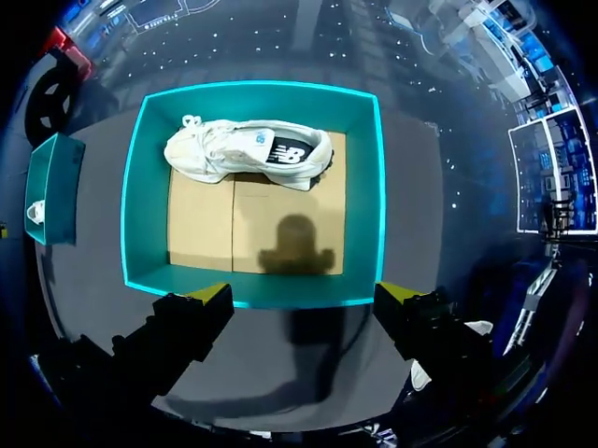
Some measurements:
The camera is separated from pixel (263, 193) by 354mm.
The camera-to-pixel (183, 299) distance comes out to 74mm.
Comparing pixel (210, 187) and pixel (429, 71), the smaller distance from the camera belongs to pixel (210, 187).
